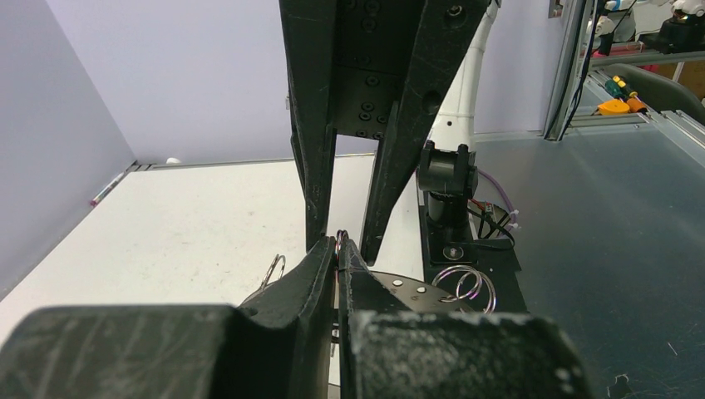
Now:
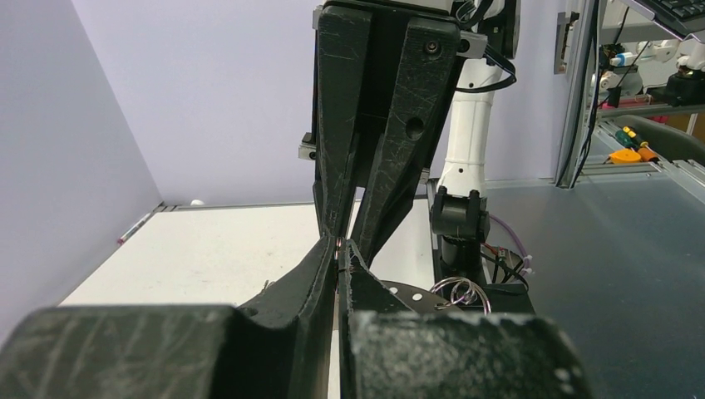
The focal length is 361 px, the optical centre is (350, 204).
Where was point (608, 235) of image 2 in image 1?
[594, 189]
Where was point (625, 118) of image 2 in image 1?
[616, 67]
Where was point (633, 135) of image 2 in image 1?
[622, 84]
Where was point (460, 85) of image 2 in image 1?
hidden
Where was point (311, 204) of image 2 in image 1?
[292, 161]
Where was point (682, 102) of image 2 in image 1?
[674, 49]
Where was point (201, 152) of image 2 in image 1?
[173, 106]
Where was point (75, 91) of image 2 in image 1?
[20, 36]
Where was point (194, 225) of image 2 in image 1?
[171, 185]
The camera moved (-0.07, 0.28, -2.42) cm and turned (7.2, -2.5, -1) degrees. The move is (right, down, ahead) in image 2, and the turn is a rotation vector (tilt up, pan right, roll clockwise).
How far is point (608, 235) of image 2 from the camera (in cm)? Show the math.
Match in image 1: (594, 189)
Lens distortion: small
With the camera's turn undone = (594, 189) rotated by (-7.2, 2.5, 1) degrees = (618, 239)
Parallax in x = 618 - 608 = 10 px
Pixels from centre = 618 - 350 = 268 px
Depth = (focal length * move right - pixels from centre * move ahead) / parallax = (361 * (-0.07) - 268 * (-2.42)) / 10 = (-25.27 - (-648.56)) / 10 = 623.29 / 10 = 62.3 cm
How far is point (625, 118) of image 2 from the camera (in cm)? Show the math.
Match in image 1: (616, 67)
Lens distortion: small
With the camera's turn undone = (616, 67) rotated by (-7.2, 2.5, 1) degrees = (632, 118)
Parallax in x = 632 - 625 = 7 px, too small to triangulate
Estimated depth ~ 106.5 cm
